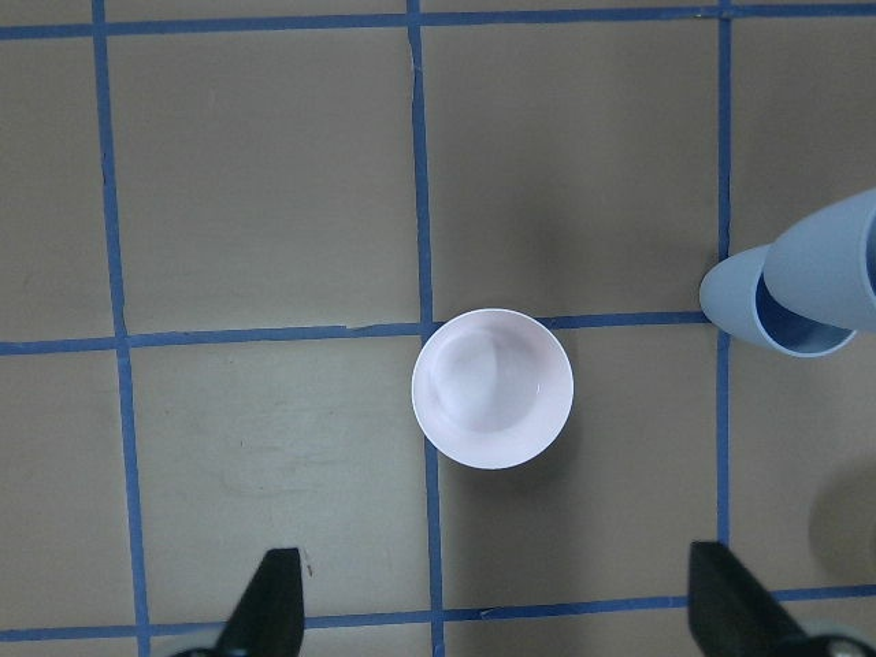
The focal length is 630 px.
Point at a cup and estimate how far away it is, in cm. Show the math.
Position in the image: (737, 301)
Opposite edges: (719, 263), (812, 356)
Size in pixels = √((812 − 719)² + (356 − 263)²) = 132 px
True size ≈ 9.4 cm
Distance = focal length × true size ÷ size in pixels = 630 × 9.4 ÷ 132 = 44.9 cm
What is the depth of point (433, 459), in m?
0.511
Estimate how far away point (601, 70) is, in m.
0.491
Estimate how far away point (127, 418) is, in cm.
50.0
